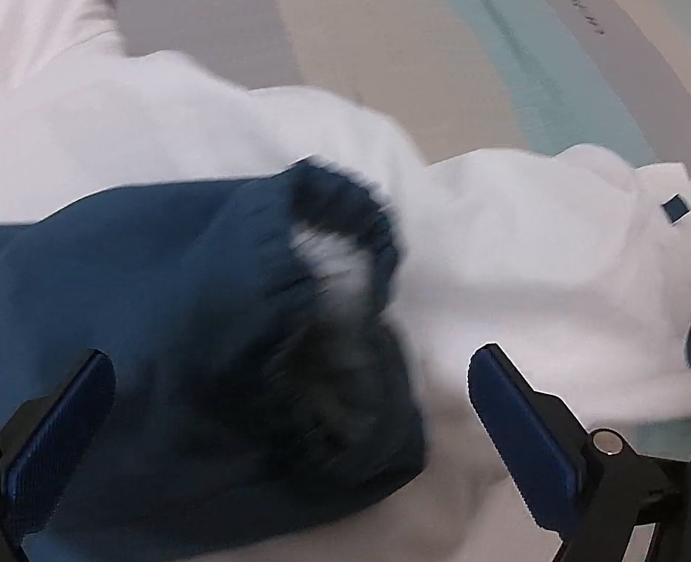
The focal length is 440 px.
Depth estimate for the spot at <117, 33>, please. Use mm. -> about 220 mm
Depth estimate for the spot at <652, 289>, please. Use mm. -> about 191 mm
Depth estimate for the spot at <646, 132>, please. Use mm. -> about 293 mm
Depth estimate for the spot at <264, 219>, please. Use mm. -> about 141 mm
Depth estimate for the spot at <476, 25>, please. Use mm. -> about 295 mm
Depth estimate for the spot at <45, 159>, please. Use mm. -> about 176 mm
